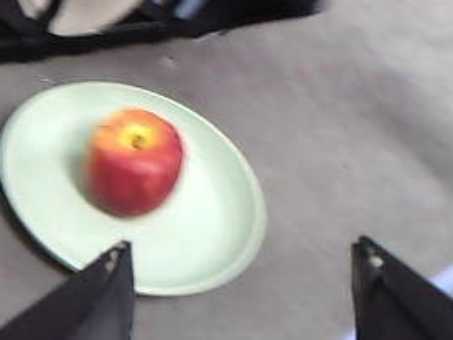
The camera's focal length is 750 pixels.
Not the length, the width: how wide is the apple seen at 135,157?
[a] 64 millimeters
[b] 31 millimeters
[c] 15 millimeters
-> [a] 64 millimeters
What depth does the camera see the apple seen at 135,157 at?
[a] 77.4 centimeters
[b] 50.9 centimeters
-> [b] 50.9 centimeters
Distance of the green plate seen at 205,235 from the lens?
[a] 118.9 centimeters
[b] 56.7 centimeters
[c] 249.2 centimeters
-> [b] 56.7 centimeters
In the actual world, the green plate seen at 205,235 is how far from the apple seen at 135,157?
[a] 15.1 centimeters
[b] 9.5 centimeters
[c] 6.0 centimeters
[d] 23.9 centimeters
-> [b] 9.5 centimeters
